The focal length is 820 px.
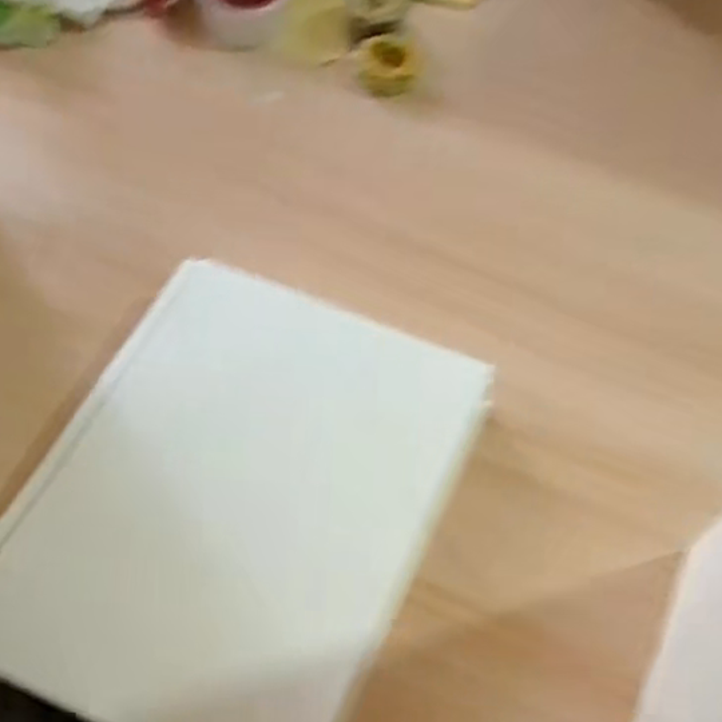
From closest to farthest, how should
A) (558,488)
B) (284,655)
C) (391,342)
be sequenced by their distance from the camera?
(284,655), (391,342), (558,488)

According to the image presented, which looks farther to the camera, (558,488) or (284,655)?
(558,488)

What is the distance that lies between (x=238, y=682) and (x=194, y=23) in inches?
28.07

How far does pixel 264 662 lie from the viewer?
544 millimetres

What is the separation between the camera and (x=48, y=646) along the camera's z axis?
0.515m

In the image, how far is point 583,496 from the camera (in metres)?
0.676

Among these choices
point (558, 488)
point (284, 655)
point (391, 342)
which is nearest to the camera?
point (284, 655)

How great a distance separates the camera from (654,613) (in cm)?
60.0

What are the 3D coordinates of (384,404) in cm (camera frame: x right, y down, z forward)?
(1.7, 3.8, 61.0)

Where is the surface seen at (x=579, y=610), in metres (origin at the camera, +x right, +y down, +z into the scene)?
(0.164, 0.190, 0.592)

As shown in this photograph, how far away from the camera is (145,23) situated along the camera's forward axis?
0.949 m

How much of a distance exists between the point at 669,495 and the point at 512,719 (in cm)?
23.6

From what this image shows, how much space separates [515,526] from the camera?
0.651 meters

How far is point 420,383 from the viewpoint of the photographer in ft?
1.995

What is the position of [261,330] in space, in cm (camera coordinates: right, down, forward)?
(-7.6, -1.6, 63.5)

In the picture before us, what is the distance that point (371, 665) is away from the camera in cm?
55.2

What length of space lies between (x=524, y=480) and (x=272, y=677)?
276 millimetres

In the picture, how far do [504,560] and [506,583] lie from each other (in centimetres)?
2.1

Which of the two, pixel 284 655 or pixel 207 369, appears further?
pixel 207 369

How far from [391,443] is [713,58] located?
27.27 inches

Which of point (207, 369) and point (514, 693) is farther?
point (207, 369)

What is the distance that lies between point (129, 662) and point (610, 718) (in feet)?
1.123

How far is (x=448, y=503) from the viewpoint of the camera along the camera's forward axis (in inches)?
25.88
